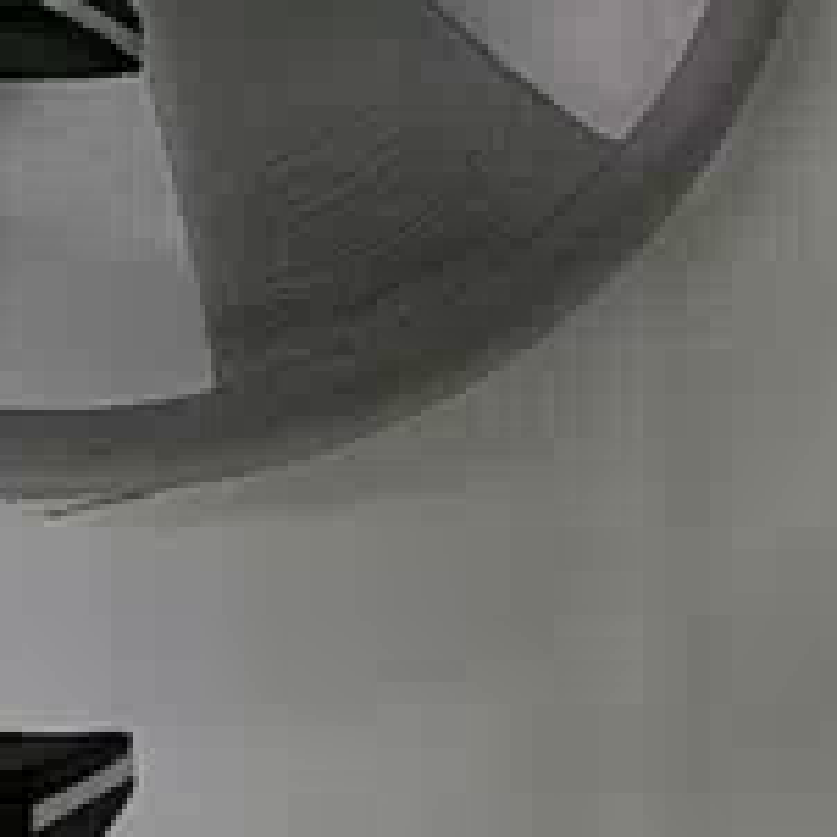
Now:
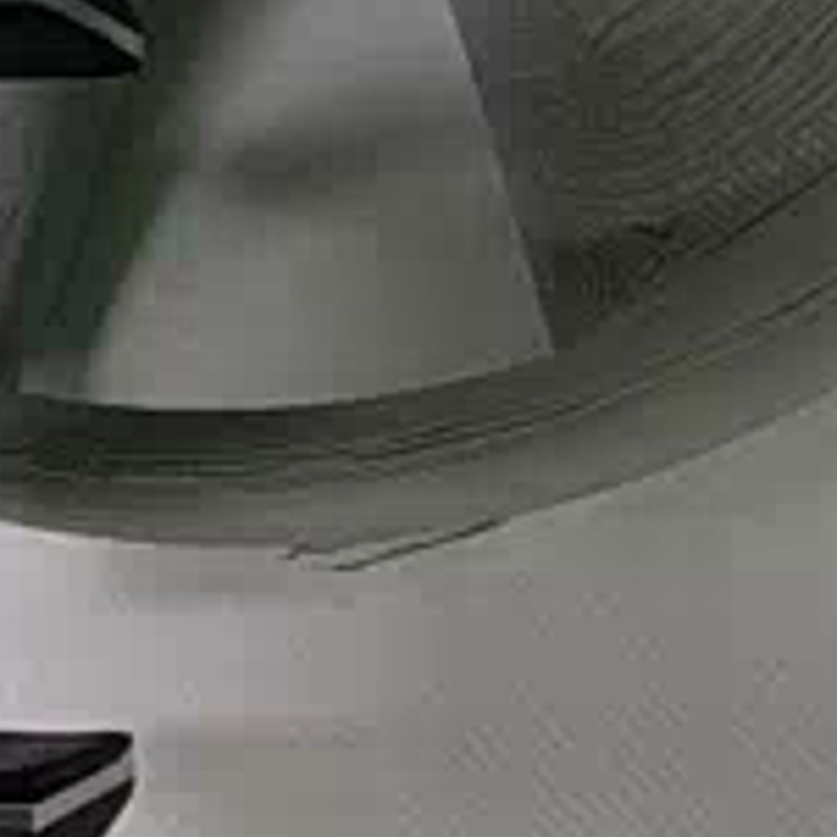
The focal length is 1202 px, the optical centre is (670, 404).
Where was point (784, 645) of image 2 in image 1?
[357, 585]
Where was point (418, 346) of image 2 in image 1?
[109, 360]
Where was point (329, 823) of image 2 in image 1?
[20, 691]
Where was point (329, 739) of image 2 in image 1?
[23, 634]
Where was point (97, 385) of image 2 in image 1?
out of view
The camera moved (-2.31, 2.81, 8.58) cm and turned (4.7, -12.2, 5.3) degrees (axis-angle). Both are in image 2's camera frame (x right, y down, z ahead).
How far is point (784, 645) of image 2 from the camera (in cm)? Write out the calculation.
Same point in image 1: (357, 585)
Lens distortion: small
With the camera's turn undone = (357, 585) rotated by (-4.7, 12.2, -5.3) degrees = (639, 697)
Shift in x = 639 − 784 = -145 px
Pixels from centre = 639 − 670 = -31 px
Depth = (focal length × move right − pixels from centre × move ahead) / shift = (1202 × (-2.31) − (-31) × 8.58) / (-145) = (-2776.62 − (-265.98)) / (-145) = -2510.64 / (-145) = 17.3 cm
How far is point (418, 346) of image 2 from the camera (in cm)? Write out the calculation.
Same point in image 1: (109, 360)
Lens distortion: small
With the camera's turn undone = (109, 360) rotated by (-4.7, 12.2, -5.3) degrees = (398, 496)
Shift in y = 496 − 346 = 150 px
Pixels from centre = 496 − 404 = 92 px
Depth = (focal length × move down − pixels from centre × move ahead) / shift = (1202 × 2.81 − 92 × 8.58) / 150 = (3377.62 − 789.36) / 150 = 2588.26 / 150 = 17.3 cm
